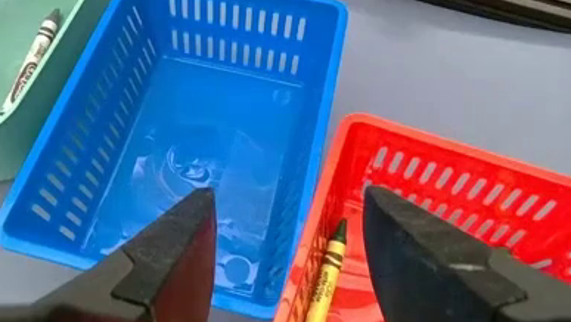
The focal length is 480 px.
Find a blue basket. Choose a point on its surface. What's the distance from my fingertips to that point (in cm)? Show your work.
Where the fingertips would meet: pixel (296, 212), depth ≈ 10.9 cm
Blue basket: pixel (196, 99), depth ≈ 26.9 cm
Forward = object depth - fingertip depth = 26.9 - 10.9 = 16.0 cm
Right of the fingertips ≈ -4.0 cm
Down from the fingertips ≈ -3.6 cm
Straight-line distance = sqrt(forward^2 + right^2 + down^2) = sqrt(16.0^2 + (-4.0)^2 + (-3.6)^2) = 16.9 cm
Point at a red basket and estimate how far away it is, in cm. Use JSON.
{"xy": [548, 214], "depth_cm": 19.9}
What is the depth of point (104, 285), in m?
0.063
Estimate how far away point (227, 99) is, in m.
0.270
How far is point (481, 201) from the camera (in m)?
0.207
